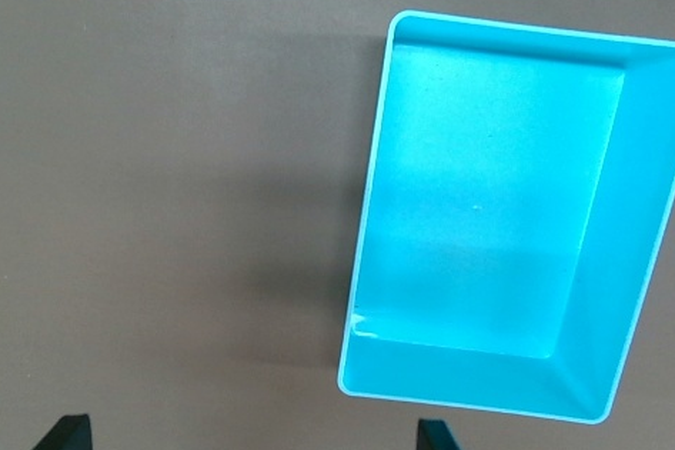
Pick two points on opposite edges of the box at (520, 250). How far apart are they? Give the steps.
Actual span ≈ 32.4 cm
Edges: (498, 412), (552, 29)
Span in pixels = √((552 - 498)² + (412 - 29)²) = 387 px
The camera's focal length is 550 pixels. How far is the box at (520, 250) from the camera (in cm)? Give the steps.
Distance from the camera = focal length · actual span / span in pixels = 550 · 32.4 / 387 = 46.0 cm
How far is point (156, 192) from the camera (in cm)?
54.5
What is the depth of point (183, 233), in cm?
55.6
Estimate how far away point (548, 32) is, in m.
0.407
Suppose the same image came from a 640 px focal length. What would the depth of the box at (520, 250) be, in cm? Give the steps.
Distance from the camera = focal length · actual span / span in pixels = 640 · 32.4 / 387 = 53.6 cm
